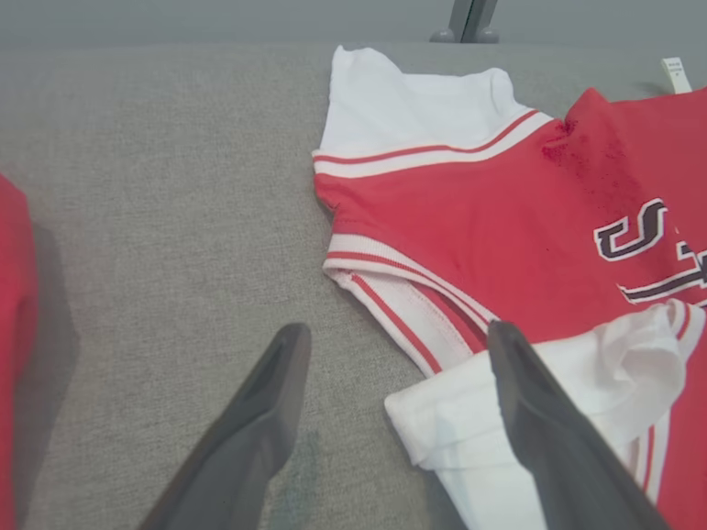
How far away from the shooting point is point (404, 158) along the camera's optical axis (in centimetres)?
23.4

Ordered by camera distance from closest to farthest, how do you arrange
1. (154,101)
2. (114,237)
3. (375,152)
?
(114,237)
(375,152)
(154,101)

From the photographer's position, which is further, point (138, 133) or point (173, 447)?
point (138, 133)

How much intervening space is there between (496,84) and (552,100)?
63mm

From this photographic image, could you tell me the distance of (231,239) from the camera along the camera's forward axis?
0.690 ft

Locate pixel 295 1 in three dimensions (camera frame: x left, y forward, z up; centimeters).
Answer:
(6.6, 56.5, 31.3)

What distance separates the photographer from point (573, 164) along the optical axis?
0.25 m

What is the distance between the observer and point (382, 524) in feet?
0.48

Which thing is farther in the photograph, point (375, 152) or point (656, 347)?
point (375, 152)

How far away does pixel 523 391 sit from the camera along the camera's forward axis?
77 mm

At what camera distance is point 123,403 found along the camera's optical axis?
0.539 feet

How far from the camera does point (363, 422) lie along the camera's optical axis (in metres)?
0.17

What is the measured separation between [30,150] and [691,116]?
1.340 feet

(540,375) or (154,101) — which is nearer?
(540,375)

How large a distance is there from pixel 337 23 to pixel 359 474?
58.2 cm

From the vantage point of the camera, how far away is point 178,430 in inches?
6.29

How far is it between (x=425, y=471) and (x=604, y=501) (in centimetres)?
11.0

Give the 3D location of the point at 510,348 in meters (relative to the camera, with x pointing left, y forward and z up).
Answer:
(-0.032, 0.089, -0.017)

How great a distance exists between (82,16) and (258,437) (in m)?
0.60

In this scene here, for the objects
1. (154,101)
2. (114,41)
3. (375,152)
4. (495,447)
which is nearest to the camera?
(495,447)

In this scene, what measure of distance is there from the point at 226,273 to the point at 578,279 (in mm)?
160

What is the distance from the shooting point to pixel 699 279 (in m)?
0.20

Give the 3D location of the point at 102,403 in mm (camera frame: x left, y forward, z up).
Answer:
(88, 164, -49)
